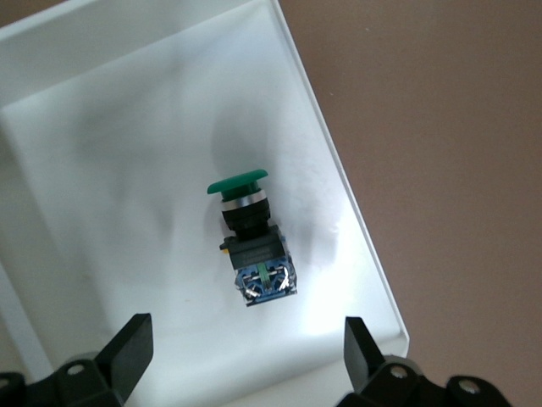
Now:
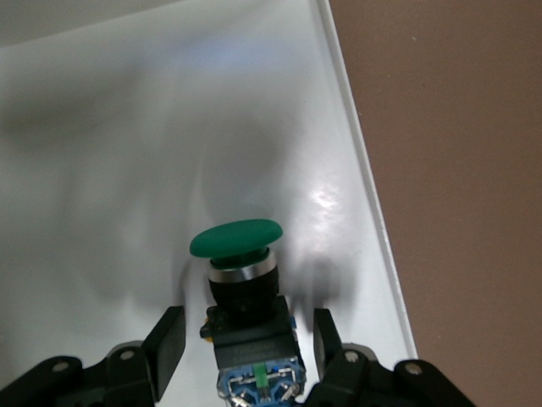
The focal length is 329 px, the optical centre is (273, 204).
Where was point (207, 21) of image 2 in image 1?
[204, 40]
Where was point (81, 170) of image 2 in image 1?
[129, 152]
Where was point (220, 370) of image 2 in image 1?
[235, 270]
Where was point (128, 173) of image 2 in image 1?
[161, 150]
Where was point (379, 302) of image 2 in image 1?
[347, 224]
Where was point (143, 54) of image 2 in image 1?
[163, 68]
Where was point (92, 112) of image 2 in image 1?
[133, 111]
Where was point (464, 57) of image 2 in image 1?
[409, 40]
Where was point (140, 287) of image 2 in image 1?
[176, 230]
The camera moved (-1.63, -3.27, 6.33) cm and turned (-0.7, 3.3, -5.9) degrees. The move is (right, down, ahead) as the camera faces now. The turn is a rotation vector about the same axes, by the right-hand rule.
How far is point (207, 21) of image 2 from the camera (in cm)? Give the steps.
Match in image 1: (204, 40)
Lens distortion: small
With the camera's turn undone = (204, 40) rotated by (0.7, -3.3, 5.9) degrees = (201, 26)
Parallax in x = 201 - 207 = -6 px, too small to triangulate
Depth ≈ 14.7 cm
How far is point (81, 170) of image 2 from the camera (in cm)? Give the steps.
Match in image 1: (129, 152)
Lens distortion: small
With the camera's turn undone = (129, 152) rotated by (0.7, -3.3, 5.9) degrees = (112, 130)
Parallax in y = 130 - 170 = -40 px
Pixels from centre = 130 - 204 = -74 px
Depth = (focal length · move down - pixels from centre · move ahead) / parallax = (329 · (-3.27) - (-74) · 6.33) / (-40) = (-1075.83 - (-468.42)) / (-40) = -607.41 / (-40) = 15.2 cm
